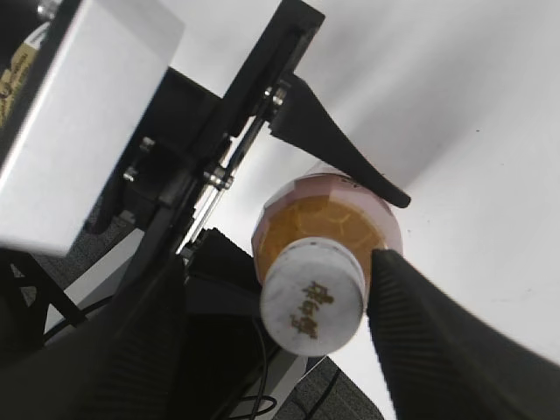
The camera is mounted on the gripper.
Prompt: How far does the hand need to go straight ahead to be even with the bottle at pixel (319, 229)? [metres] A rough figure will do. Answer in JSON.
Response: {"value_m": 0.04}

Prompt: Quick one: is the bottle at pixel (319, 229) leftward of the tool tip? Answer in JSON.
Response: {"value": false}

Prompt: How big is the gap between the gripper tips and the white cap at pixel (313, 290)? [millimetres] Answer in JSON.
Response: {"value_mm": 10}

